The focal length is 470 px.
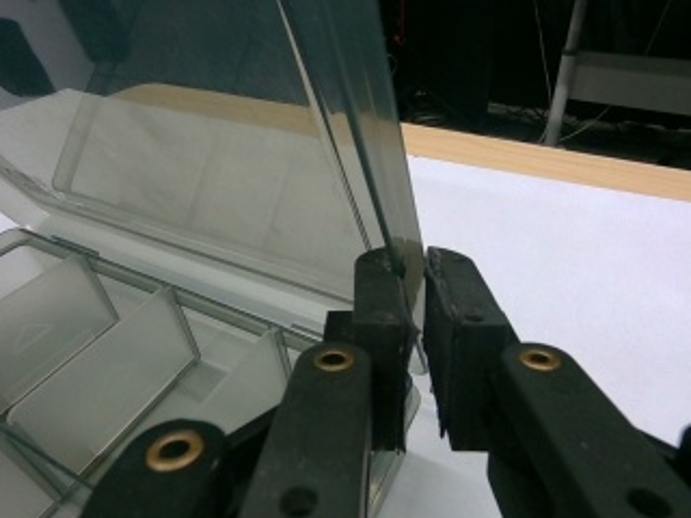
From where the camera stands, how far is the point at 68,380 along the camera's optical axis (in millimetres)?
150

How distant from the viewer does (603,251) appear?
0.236 m

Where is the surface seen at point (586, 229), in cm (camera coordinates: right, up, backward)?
(13.3, 1.6, -25.1)

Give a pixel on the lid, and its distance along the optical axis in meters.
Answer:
(238,162), 0.114 meters

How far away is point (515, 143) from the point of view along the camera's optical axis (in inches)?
15.26

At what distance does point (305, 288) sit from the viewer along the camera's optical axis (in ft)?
0.578

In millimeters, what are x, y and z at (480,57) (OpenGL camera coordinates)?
(414, 617, -1409)

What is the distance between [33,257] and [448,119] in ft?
5.526

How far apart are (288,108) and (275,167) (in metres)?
0.021

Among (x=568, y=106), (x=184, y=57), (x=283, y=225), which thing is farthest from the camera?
(x=568, y=106)

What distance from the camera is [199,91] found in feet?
0.309

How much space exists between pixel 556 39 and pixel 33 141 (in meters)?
1.656

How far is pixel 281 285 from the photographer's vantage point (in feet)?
0.590

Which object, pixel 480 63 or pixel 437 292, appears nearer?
pixel 437 292

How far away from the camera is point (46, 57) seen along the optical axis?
110 mm

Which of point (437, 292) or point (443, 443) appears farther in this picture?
point (443, 443)

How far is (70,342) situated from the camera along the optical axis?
0.655ft

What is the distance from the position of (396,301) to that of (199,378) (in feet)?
0.440
